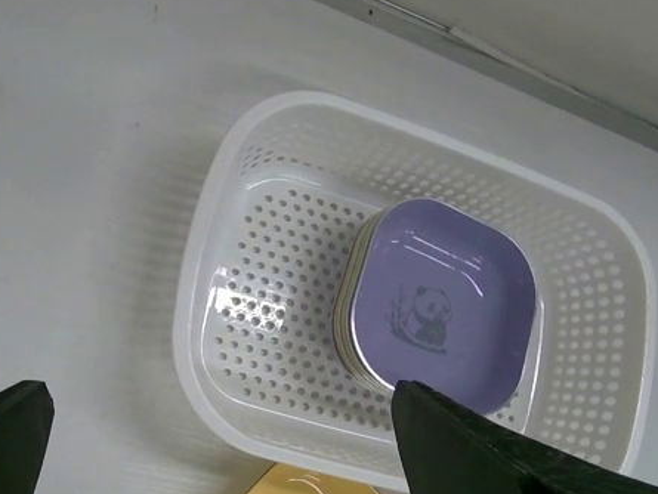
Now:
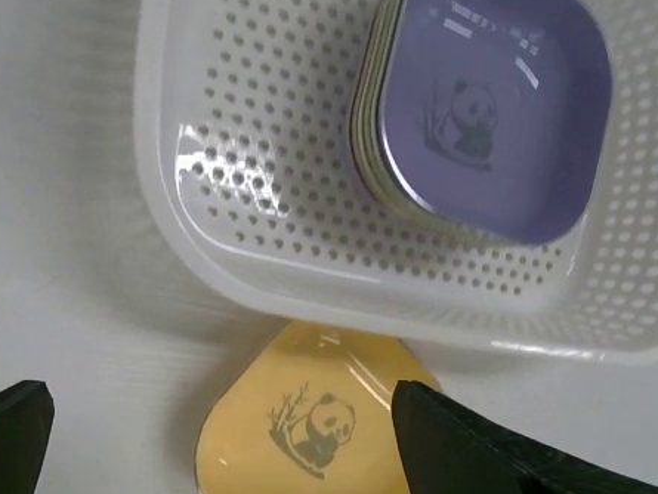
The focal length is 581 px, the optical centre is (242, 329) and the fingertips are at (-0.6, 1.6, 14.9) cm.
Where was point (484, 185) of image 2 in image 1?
[440, 365]
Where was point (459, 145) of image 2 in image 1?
[419, 334]
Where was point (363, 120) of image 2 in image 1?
[342, 311]
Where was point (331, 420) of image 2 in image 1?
out of view
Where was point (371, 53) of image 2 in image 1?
[352, 263]
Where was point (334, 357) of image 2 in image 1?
[316, 493]
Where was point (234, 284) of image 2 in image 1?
[233, 434]
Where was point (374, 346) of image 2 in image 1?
[348, 490]
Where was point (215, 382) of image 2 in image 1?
out of view
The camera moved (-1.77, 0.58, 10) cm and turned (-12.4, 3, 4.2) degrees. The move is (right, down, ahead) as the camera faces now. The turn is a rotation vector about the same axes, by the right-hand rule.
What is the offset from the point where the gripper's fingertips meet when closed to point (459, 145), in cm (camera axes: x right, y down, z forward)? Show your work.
Same point in image 1: (419, 334)
Lens distortion: small
Without the rotation = (419, 334) rotated by (12.4, -3, -4.2) degrees = (385, 195)
Shift in x = 385 - 459 = -74 px
Pixels from centre = 385 - 242 = 143 px
Depth = (focal length × move right - pixels from centre × move ahead) / shift = (581 × (-1.77) - 143 × 10) / (-74) = (-1028.37 - 1430) / (-74) = -2458.37 / (-74) = 33.2 cm
Right of the camera = (x - centre x) × depth / focal length = (459 - 242) × 33.2 / 581 = 12.4 cm
Down from the camera = (y - centre y) × depth / focal length = (145 - 329) × 33.2 / 581 = -10.5 cm
From the fingertips = (right, down, depth) - fingertips = (12.4, -10.5, 33.2) - (-0.6, 1.6, 14.9) = (13.0, -12.1, 18.3) cm
Between the fingers? no
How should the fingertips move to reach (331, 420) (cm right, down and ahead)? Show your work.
Same point in image 1: out of view, so can't triangulate
Depth ≈ 35.8 cm
Right of the camera = (x - centre x) × depth / focal length = (331 - 242) × 35.8 / 581 = 5.5 cm
Down from the camera = (y - centre y) × depth / focal length = (420 - 329) × 35.8 / 581 = 5.6 cm
From the fingertips = (right, down, depth) - fingertips = (5.5, 5.6, 35.8) - (-0.6, 1.6, 14.9) = (6.1, 4.0, 20.9) cm
Between the fingers? no
